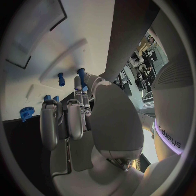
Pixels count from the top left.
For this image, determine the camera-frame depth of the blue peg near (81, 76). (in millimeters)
~131mm

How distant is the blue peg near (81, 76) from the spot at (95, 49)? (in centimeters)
~6.1cm

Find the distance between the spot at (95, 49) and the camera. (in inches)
~4.0in

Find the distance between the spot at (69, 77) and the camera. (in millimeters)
~129mm

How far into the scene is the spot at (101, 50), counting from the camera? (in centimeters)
~11.1cm

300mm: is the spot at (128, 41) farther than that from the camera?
no

